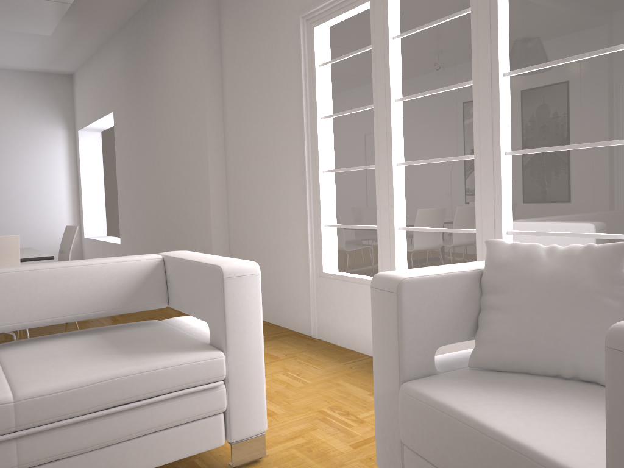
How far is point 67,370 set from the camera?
194cm

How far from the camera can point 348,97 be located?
3833 mm

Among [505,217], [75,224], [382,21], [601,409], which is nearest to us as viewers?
[601,409]

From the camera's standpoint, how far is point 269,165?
4.68m

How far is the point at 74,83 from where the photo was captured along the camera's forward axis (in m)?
9.77

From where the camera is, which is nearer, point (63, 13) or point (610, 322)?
point (610, 322)

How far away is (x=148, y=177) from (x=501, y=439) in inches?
238

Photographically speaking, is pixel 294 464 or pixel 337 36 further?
pixel 337 36

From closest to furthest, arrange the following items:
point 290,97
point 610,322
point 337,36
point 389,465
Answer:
point 610,322 → point 389,465 → point 337,36 → point 290,97

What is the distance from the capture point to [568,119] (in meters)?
2.53

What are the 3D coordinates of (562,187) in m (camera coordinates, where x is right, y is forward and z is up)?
(1.19, 2.57, 0.17)

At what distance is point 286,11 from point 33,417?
3.53m

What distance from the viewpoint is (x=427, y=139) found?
3.25m

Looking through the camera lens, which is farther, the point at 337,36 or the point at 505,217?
the point at 337,36

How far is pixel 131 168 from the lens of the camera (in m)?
7.29

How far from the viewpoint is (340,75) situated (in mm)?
3884

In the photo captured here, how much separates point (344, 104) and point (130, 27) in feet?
14.3

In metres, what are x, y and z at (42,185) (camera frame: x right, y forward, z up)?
(-4.82, 9.65, 0.66)

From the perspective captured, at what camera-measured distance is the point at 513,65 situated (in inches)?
108

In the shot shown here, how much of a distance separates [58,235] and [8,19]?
4.47m

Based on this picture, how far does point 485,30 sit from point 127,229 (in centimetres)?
605

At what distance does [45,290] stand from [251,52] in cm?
312

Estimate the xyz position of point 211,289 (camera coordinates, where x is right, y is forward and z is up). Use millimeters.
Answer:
(-419, 2243, -279)
